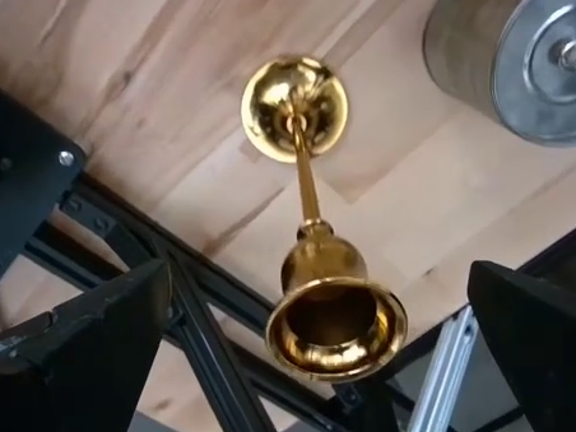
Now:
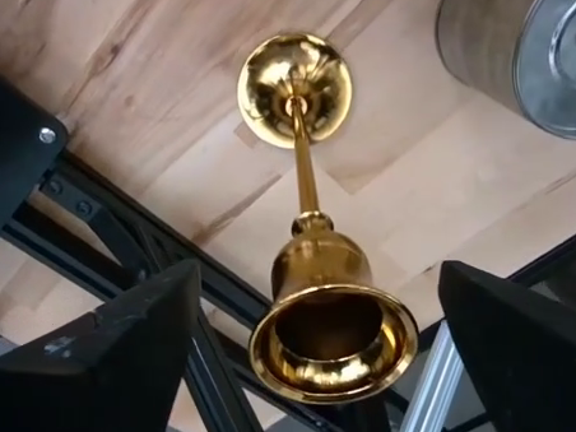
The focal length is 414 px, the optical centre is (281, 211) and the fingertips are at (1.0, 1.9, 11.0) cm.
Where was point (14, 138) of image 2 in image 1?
[35, 162]
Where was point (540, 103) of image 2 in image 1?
[518, 115]
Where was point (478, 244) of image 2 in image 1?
[474, 246]
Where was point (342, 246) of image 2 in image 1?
[341, 247]
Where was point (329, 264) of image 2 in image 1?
[330, 262]
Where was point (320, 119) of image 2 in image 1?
[319, 134]
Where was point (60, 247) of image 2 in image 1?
[79, 263]
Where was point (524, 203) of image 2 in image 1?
[515, 206]
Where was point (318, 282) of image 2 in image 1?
[321, 275]
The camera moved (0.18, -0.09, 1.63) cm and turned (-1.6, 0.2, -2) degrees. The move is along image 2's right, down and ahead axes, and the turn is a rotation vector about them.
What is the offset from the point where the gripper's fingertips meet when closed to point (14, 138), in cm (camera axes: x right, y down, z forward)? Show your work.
Same point in image 1: (35, 162)
Lens distortion: small
Without the rotation = (35, 162) rotated by (1.6, -0.2, 2) degrees = (34, 141)
Shift in x = 34 − 14 = 20 px
Pixels from centre = 34 − 281 = -247 px
Depth = (focal length × move right − pixels from centre × move ahead) ÷ shift = (414 × 0.18 − (-247) × 1.63) ÷ 20 = (74.52 − (-402.61)) ÷ 20 = 477.13 ÷ 20 = 23.9 cm
Right of the camera ≈ -15.6 cm
Down from the camera ≈ -4.3 cm
Offset = (right, down, depth) − fingertips = (-15.6, -4.3, 23.9) − (1.0, 1.9, 11.0) = (-16.6, -6.2, 12.9) cm
Between the fingers? no
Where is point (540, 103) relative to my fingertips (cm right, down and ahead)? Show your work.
Same point in image 1: (518, 115)
Lens distortion: small
Without the rotation = (518, 115) rotated by (1.6, -0.2, 2) degrees = (521, 111)
Shift in x = 521 − 540 = -19 px
Pixels from centre = 521 − 281 = 240 px
Depth = (focal length × move right − pixels from centre × move ahead) ÷ shift = (414 × 0.18 − 240 × 1.63) ÷ (-19) = (74.52 − 391.2) ÷ (-19) = -316.68 ÷ (-19) = 16.7 cm
Right of the camera = (x − centre x) × depth ÷ focal length = (540 − 281) × 16.7 ÷ 414 = 10.4 cm
Down from the camera = (y − centre y) × depth ÷ focal length = (103 − 211) × 16.7 ÷ 414 = -4.4 cm
Offset = (right, down, depth) − fingertips = (10.4, -4.4, 16.7) − (1.0, 1.9, 11.0) = (9.4, -6.3, 5.7) cm
Between the fingers? no
